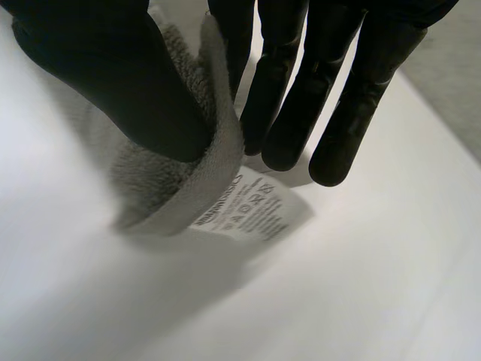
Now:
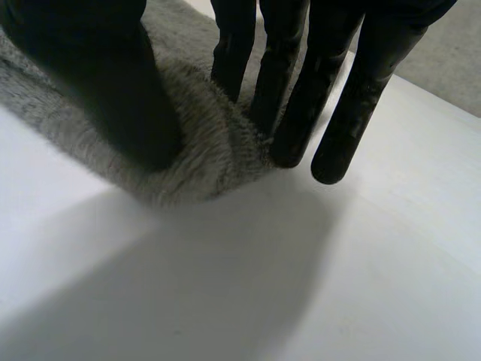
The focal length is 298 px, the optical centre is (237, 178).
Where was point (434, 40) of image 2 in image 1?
[447, 54]
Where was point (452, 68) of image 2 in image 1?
[453, 86]
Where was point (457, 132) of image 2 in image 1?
[406, 148]
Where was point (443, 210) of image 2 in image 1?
[313, 203]
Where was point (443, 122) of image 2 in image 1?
[401, 136]
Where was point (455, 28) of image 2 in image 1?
[470, 48]
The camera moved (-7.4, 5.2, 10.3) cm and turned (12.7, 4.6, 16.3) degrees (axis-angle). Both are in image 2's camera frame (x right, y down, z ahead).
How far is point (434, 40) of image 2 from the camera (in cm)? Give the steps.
In image 1: (447, 54)
Lens distortion: small
Corrected for the turn = (447, 54) rotated by (-12.7, -4.6, -16.3) degrees = (370, 86)
Shift in x = 370 - 434 = -64 px
Pixels from centre = 370 - 237 = 133 px
Depth = (focal length × move right - pixels from centre × move ahead) / shift = (298 × (-7.4) - 133 × 10.3) / (-64) = (-2205.2 - 1369.9) / (-64) = -3575.1 / (-64) = 55.9 cm
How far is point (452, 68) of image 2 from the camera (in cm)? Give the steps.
In image 1: (453, 86)
Lens distortion: small
Corrected for the turn = (453, 86) rotated by (-12.7, -4.6, -16.3) degrees = (386, 110)
Shift in x = 386 - 452 = -66 px
Pixels from centre = 386 - 237 = 149 px
Depth = (focal length × move right - pixels from centre × move ahead) / shift = (298 × (-7.4) - 149 × 10.3) / (-66) = (-2205.2 - 1534.7) / (-66) = -3739.9 / (-66) = 56.7 cm
